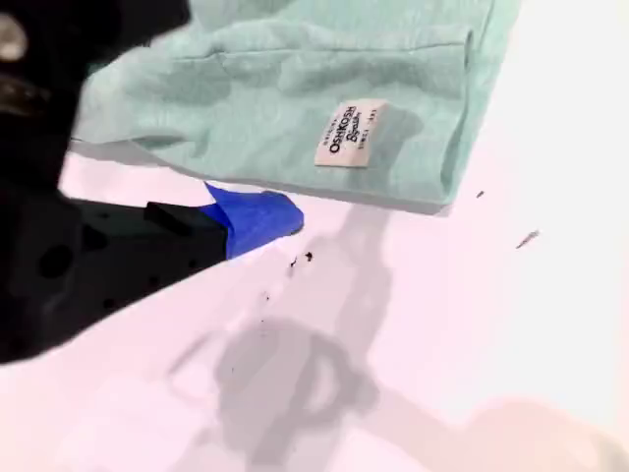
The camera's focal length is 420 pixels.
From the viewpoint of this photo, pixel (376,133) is 14 centimetres away.
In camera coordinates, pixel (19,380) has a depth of 20 centimetres.
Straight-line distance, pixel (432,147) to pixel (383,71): 4 centimetres.
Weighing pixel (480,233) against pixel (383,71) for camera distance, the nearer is pixel (480,233).
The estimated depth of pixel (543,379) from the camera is 10 centimetres.
